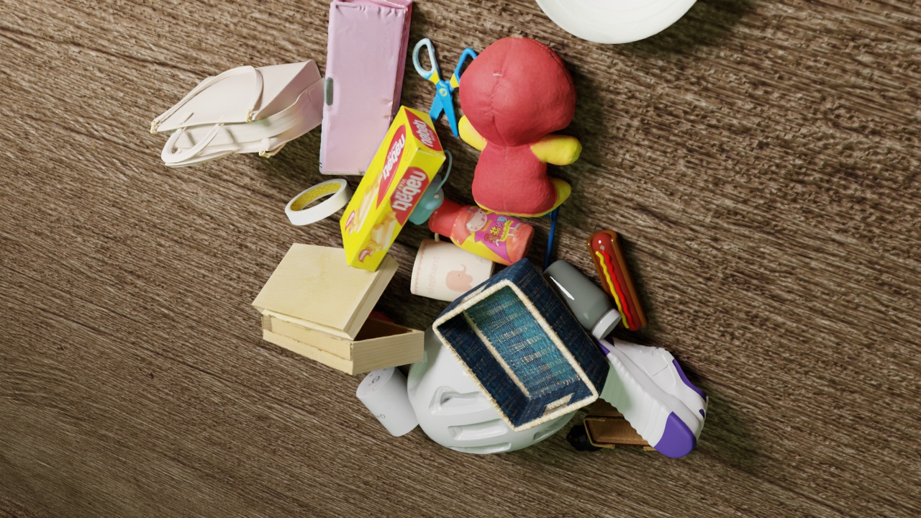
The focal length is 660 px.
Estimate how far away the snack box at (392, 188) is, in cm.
83.0
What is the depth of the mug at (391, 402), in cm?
116.4
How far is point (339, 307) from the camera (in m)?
0.892
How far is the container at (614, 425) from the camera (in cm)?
98.2
